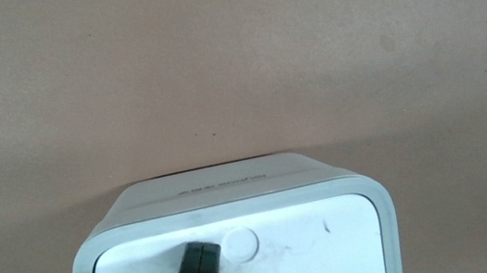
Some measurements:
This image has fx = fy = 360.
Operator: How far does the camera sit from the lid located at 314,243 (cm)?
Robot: ~15.7 cm
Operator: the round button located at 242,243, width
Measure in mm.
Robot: ~16 mm
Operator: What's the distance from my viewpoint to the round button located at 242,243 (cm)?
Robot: ~15.5 cm
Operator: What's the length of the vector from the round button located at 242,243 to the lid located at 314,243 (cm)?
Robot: ~3.2 cm
